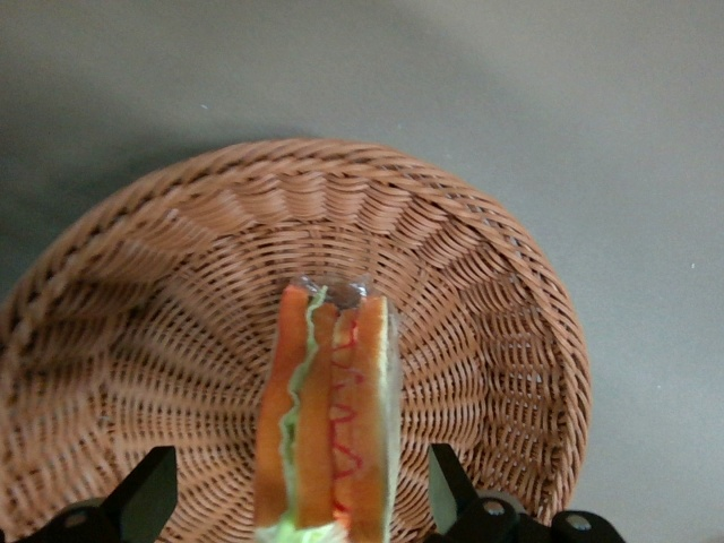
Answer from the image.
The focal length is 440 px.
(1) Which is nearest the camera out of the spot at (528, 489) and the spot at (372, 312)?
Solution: spot at (372, 312)
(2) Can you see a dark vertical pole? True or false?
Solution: false
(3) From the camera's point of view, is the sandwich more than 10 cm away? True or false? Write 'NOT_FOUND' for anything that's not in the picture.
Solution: true
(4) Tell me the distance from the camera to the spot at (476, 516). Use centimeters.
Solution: 10.3
